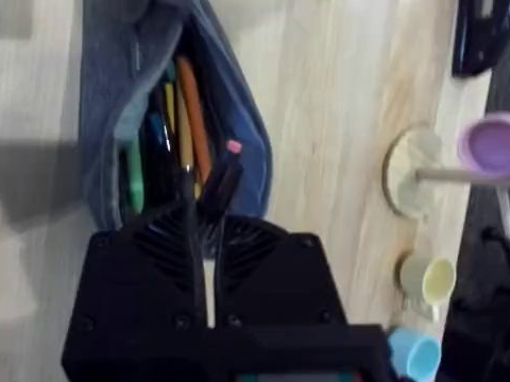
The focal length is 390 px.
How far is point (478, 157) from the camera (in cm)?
37.2
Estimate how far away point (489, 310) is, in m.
1.98
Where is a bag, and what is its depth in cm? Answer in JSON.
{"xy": [248, 149], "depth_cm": 26.9}
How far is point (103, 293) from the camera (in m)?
0.13
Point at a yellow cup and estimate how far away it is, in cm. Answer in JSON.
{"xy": [428, 281], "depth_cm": 43.6}
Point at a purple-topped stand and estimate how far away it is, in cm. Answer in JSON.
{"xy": [497, 143], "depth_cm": 35.7}
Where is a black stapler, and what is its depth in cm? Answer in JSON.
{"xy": [487, 32], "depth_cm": 43.3}
